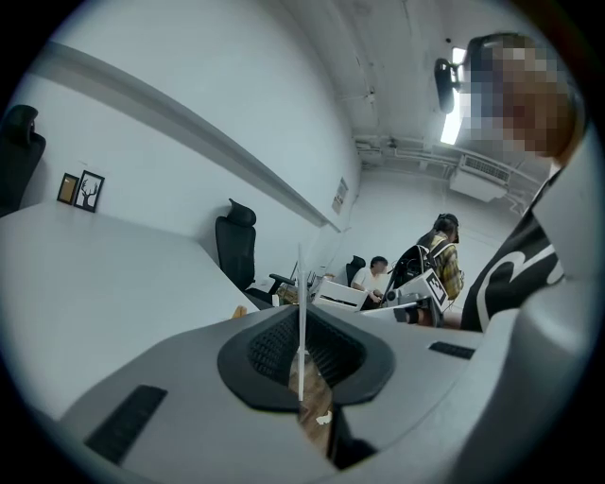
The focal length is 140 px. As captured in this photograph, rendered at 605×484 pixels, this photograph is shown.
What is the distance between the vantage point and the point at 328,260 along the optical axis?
2.74 meters

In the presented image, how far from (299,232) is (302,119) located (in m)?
1.30

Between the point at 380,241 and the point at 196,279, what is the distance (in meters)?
2.63

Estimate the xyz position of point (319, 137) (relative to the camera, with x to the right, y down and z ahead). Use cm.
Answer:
(19.4, -115.2, 139.2)

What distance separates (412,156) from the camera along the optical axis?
1.86m

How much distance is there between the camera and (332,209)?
212.3 centimetres

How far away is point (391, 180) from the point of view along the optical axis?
2419 mm

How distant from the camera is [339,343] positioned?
6.7 centimetres

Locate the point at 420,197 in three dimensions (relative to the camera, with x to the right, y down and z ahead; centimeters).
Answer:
(217.2, -79.3, 212.0)

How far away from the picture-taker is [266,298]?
1079 mm

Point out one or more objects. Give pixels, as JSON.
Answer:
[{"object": "card", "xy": [301, 311]}]

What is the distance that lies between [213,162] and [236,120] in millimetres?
326

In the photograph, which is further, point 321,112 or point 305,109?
point 321,112

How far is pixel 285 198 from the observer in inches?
59.46

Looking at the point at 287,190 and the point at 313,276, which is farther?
the point at 313,276

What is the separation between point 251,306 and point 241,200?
3.057 feet

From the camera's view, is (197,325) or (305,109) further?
(305,109)

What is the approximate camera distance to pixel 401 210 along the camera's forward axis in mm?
2269
